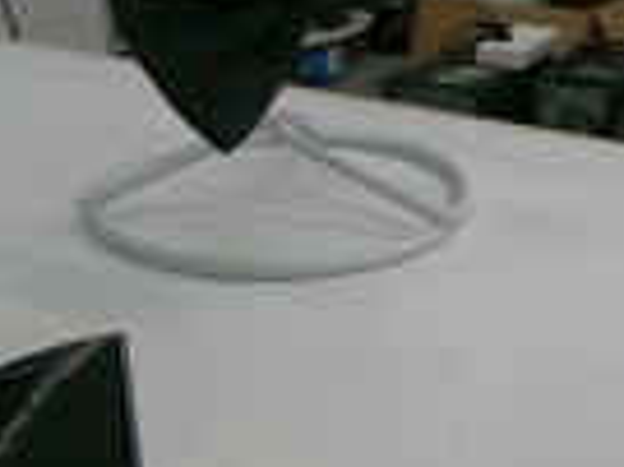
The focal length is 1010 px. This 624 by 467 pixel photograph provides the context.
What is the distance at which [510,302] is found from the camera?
29.3cm

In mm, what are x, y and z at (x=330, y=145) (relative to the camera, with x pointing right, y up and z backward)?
(9, 36, -433)

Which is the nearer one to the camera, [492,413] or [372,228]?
[492,413]

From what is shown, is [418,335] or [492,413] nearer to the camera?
[492,413]

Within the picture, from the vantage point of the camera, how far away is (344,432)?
234mm

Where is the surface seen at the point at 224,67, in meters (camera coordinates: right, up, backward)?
(-0.024, 0.048, -0.307)

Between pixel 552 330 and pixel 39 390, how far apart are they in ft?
0.694

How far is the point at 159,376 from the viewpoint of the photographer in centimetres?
26.2

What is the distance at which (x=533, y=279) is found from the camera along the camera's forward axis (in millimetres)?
306

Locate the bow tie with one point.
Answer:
(275, 11)

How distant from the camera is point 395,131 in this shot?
0.448m

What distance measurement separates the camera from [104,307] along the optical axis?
0.298 metres

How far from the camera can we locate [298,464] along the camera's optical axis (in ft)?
0.732

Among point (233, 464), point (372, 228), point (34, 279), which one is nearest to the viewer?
point (233, 464)

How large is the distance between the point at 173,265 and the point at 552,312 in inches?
4.59

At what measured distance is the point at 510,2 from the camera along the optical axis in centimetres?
267.2

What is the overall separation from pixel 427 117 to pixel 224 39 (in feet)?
0.589

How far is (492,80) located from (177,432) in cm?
149.8
